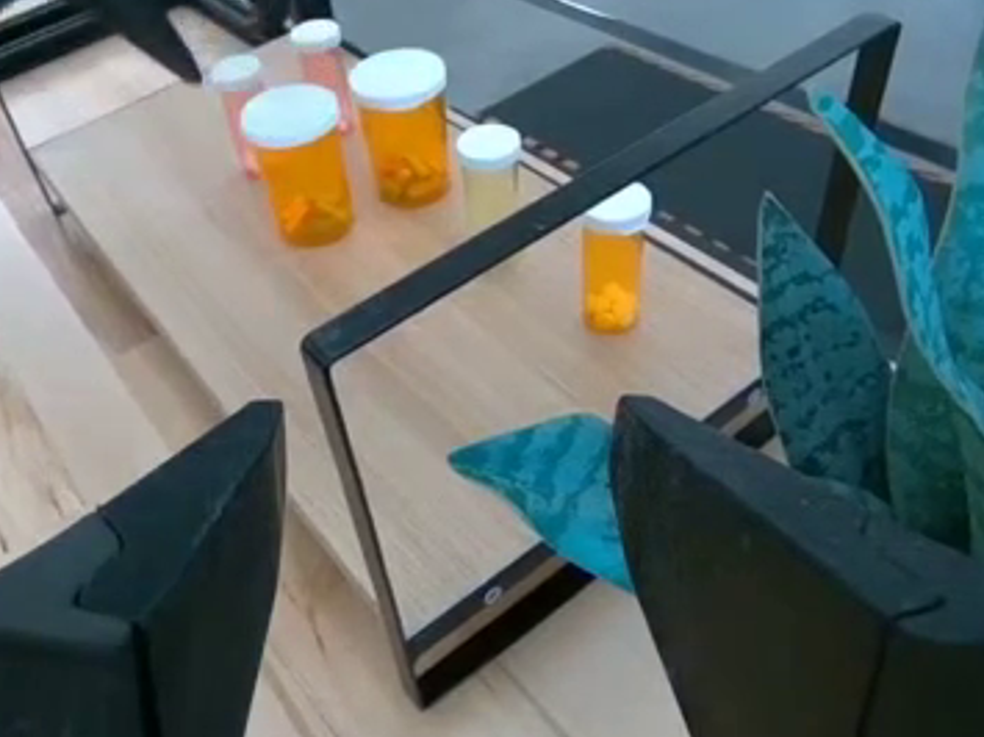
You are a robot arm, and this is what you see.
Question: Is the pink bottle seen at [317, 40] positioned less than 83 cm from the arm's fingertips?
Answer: yep

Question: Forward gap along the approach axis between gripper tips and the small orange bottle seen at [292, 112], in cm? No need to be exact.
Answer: roughly 31 cm

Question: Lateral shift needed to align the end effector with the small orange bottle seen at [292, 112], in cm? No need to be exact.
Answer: left by 5 cm

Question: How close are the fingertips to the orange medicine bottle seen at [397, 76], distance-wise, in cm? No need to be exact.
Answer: roughly 33 cm

